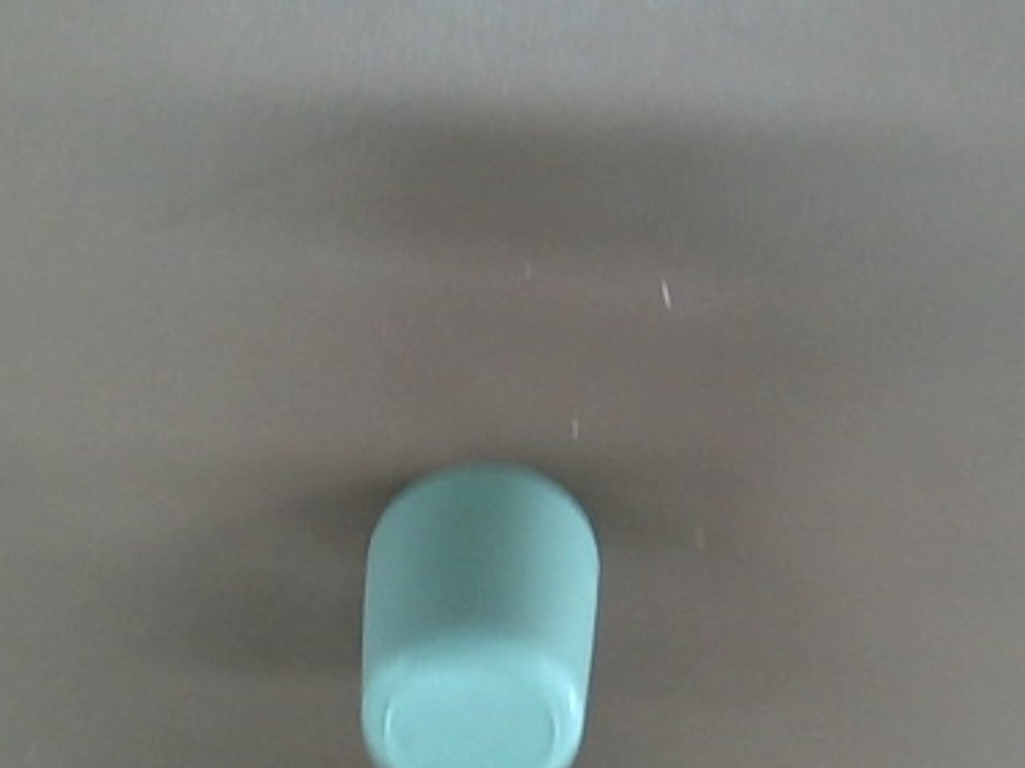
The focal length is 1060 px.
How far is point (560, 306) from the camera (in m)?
0.305
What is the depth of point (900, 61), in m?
0.278
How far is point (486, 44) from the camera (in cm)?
27.7
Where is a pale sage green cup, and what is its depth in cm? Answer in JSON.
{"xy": [478, 671], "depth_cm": 24.9}
